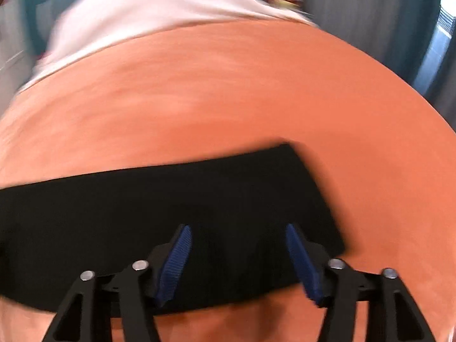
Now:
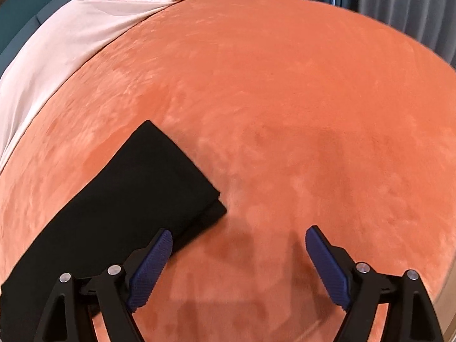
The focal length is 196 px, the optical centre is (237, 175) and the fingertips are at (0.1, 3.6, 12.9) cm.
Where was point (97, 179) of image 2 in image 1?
[183, 165]
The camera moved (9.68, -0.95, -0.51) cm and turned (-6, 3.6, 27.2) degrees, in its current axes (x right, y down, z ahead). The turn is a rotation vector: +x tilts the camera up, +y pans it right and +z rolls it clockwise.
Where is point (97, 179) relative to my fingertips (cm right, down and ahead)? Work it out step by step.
In image 1: (183, 165)
Lens distortion: too large to triangulate
Estimated depth ≈ 17.4 cm
Right of the camera ≈ -15.1 cm
Down from the camera ≈ 0.5 cm
Offset = (right, down, depth) − fingertips = (-15.1, 0.5, 17.4) − (0.1, 3.6, 12.9) = (-15.2, -3.1, 4.5) cm
Between the fingers? no
